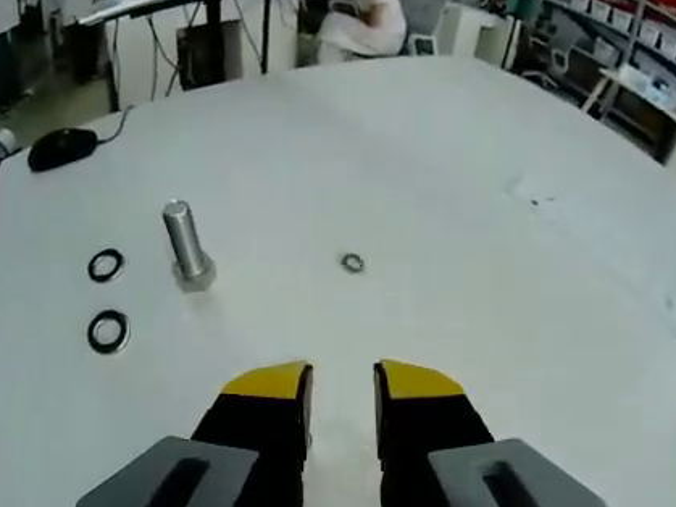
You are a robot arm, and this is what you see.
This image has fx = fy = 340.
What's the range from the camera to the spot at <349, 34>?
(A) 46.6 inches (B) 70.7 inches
(B) 70.7 inches

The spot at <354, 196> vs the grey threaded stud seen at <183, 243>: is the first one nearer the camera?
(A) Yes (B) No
(B) No

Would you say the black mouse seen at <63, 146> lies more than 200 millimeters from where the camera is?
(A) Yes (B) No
(A) Yes

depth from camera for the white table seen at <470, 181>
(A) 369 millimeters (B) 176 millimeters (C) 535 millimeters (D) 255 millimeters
(A) 369 millimeters

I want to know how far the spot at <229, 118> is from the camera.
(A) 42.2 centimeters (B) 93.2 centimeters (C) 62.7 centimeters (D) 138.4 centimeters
(A) 42.2 centimeters

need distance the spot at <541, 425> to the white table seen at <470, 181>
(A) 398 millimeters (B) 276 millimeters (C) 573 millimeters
(B) 276 millimeters

